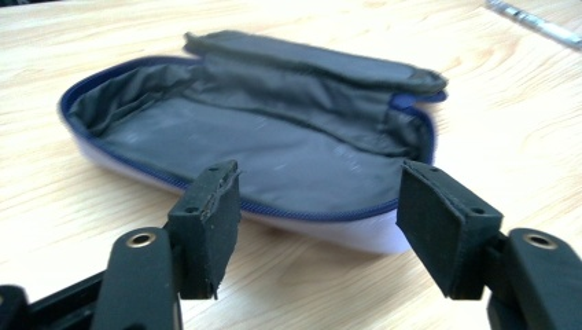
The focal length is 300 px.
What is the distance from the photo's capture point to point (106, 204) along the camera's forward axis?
0.604 ft

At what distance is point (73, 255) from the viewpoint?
16.2 cm

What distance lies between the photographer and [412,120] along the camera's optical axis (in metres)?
0.205

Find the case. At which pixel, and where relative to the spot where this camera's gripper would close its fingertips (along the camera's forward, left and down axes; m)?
[275,147], offset (0.100, 0.021, -0.020)

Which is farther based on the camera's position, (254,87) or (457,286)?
(254,87)

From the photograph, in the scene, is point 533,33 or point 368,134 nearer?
point 368,134

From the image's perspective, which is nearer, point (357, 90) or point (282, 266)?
point (282, 266)

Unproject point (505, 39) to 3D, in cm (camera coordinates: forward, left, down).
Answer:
(35.7, -25.9, -15.2)

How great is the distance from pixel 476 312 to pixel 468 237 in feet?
0.369

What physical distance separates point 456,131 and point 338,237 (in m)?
0.163

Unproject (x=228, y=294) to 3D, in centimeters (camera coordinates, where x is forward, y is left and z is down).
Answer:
(15.2, 3.2, 6.6)

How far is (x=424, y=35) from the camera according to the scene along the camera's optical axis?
35.8cm

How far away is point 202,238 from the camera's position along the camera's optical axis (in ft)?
0.233

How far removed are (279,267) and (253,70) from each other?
14.8 cm

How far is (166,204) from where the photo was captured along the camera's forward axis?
18.6 cm

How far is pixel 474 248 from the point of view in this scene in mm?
69

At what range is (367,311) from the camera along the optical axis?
0.149 m

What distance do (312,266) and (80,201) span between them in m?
0.149
